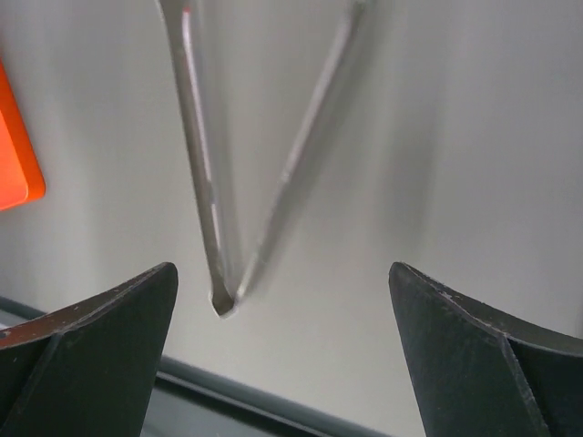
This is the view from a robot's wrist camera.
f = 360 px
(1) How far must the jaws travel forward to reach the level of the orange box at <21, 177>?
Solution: 160 mm ahead.
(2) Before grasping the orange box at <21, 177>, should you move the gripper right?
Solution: Nope
